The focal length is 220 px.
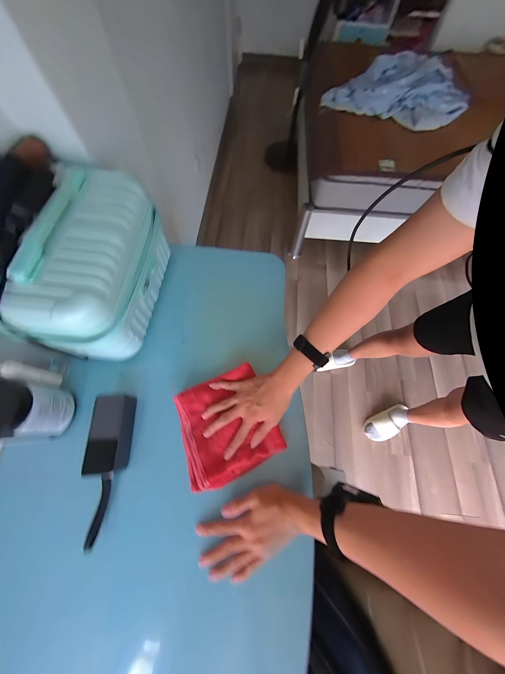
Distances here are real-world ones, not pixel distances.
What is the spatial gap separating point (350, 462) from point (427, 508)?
35.8 cm

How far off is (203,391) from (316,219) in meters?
1.17

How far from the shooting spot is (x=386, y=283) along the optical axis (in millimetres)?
315

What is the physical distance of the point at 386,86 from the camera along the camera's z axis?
3.306ft

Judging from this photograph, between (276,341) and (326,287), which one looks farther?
(326,287)

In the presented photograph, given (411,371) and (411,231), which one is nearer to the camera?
(411,231)

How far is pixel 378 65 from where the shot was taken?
41.25 inches

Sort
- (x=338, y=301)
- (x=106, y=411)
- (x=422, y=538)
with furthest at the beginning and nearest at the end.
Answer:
(x=106, y=411)
(x=338, y=301)
(x=422, y=538)

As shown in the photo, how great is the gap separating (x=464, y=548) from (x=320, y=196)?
1296 mm

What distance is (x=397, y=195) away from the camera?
3.461 feet

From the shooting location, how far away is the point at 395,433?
108.5 cm

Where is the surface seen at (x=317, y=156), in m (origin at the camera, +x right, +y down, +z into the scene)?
(0.365, -1.009, 1.257)

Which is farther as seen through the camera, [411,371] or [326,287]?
[326,287]

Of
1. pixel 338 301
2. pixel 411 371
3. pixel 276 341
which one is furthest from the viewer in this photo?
pixel 411 371

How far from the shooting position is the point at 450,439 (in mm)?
1115

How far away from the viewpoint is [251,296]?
2.011 feet

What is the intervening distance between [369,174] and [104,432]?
53.62 inches

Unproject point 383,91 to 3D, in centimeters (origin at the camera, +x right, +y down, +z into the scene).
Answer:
(60.2, -112.6, 102.7)

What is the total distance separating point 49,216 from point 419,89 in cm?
163.1

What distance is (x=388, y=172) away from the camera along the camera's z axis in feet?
3.35

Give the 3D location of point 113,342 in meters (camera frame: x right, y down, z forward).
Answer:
(-0.241, 0.009, 0.389)

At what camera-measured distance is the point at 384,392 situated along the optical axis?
4.009 ft

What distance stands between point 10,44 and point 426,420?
1416 mm
